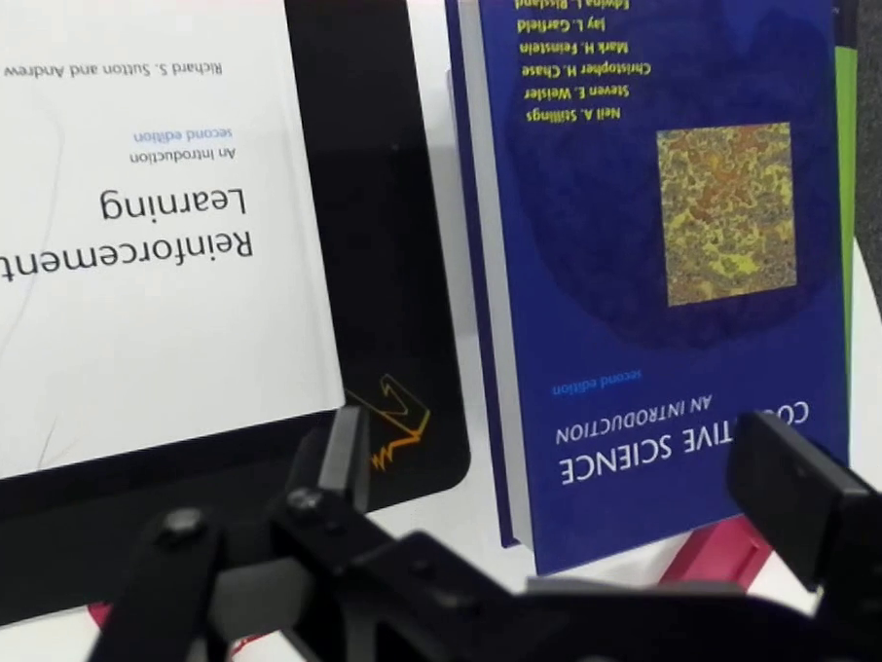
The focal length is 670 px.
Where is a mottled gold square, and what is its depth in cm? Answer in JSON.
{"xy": [725, 164], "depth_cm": 29.3}
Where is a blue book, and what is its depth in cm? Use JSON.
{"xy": [647, 105], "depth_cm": 27.6}
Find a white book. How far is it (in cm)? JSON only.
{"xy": [59, 137], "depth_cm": 27.4}
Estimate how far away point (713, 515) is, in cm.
30.5
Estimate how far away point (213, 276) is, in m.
0.300
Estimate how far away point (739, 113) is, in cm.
29.3
